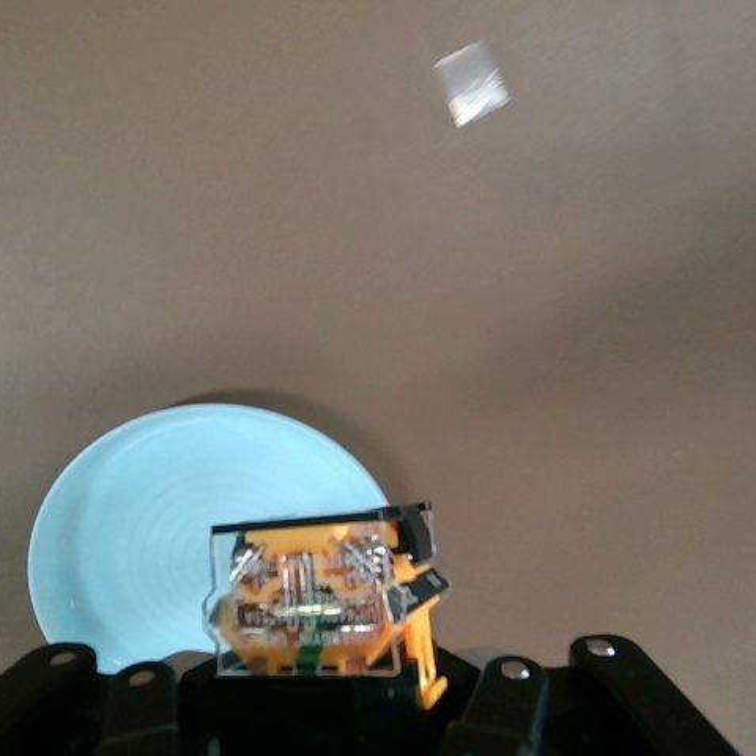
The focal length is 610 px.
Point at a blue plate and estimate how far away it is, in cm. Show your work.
Position in the image: (118, 567)
Edges: (44, 635), (300, 423)
Apparent span = sqrt((300 - 44)**2 + (635 - 423)**2) = 332 px
Physical span ~ 16.9 cm
Distance = focal length * physical span / apparent span = 610 * 16.9 / 332 = 31.1 cm
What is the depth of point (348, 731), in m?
0.091
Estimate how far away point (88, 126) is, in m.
0.269
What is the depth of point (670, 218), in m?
0.300
